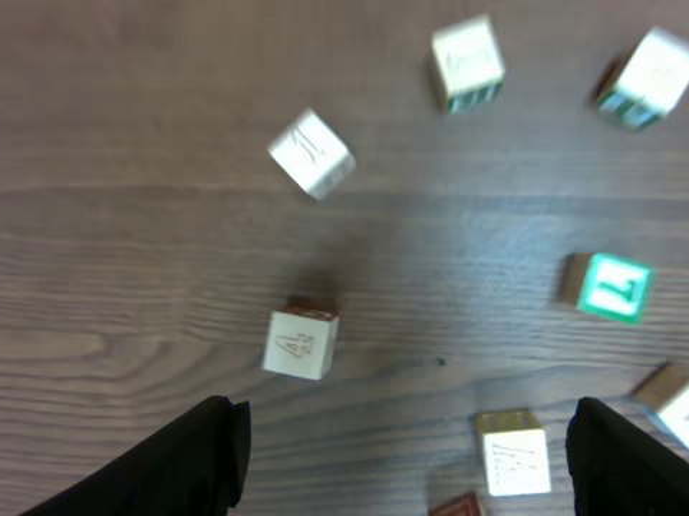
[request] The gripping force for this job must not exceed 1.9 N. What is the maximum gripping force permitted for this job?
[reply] The maximum permitted gripping force is 1.9 N.
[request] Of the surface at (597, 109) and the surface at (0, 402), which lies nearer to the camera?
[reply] The surface at (597, 109).
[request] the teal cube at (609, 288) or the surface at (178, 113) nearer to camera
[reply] The teal cube at (609, 288).
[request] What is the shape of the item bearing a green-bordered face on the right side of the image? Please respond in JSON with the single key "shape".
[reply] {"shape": "cube"}
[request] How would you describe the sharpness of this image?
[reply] The image is somewhat blurry, with soft edges and indistinct fine detail.
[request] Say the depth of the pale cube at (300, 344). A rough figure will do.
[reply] Around 236 mm.
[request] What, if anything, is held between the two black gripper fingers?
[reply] The gripper is not holding anything between its fingers.
